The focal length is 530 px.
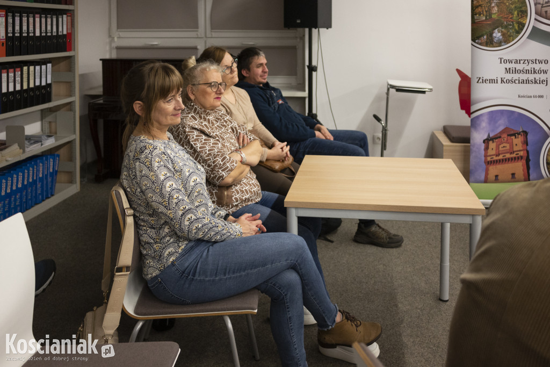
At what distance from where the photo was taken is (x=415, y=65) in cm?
486

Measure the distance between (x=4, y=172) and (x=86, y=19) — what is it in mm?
2180

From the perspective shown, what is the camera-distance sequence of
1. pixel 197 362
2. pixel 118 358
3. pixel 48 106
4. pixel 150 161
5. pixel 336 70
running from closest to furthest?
pixel 118 358
pixel 150 161
pixel 197 362
pixel 48 106
pixel 336 70

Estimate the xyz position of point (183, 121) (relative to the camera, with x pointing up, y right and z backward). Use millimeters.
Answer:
(254, -374, -2164)

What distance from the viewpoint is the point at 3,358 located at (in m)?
1.18

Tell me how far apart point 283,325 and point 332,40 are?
3673 millimetres

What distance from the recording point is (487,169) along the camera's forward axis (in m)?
3.87

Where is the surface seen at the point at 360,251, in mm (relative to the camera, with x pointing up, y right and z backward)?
(-418, 525, -3225)

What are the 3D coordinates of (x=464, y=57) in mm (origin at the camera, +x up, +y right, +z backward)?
(1145, 1718, -4777)

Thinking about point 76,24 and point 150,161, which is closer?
point 150,161

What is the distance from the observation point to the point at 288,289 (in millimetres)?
1743

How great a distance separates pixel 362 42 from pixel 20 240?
4.14 meters

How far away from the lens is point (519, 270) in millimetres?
615

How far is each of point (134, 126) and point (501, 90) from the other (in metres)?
2.85

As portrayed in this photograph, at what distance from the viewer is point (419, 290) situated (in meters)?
2.71

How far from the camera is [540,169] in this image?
382cm

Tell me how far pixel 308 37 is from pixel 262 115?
1558 mm

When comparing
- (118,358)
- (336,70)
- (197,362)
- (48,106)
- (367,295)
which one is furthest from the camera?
(336,70)

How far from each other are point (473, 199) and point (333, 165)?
74 centimetres

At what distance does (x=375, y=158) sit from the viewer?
267 centimetres

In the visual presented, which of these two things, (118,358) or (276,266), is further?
(276,266)

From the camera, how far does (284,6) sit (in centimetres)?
449

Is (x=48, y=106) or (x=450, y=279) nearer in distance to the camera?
(x=450, y=279)
